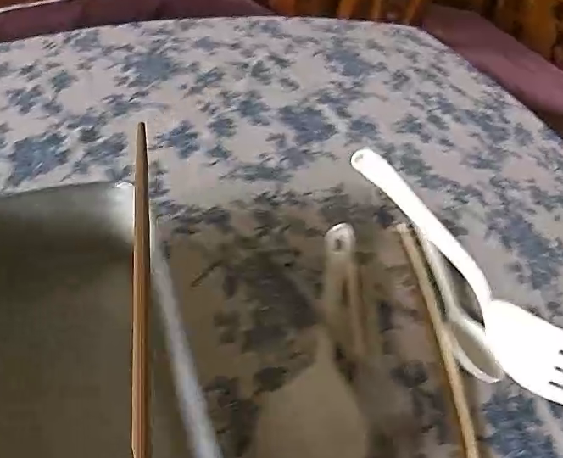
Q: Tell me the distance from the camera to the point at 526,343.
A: 13 centimetres.
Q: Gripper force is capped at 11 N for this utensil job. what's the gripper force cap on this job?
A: The gripper force is capped at 11 N.
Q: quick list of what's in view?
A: metal tray, wooden sticks, white utensils, floral tablecloth, purple seating
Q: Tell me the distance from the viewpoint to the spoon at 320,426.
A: 23 centimetres.
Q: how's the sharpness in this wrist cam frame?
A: soft, somewhat blurry
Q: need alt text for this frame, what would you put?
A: White utensils, wooden sticks and a metal tray on a table with a blue floral cloth.
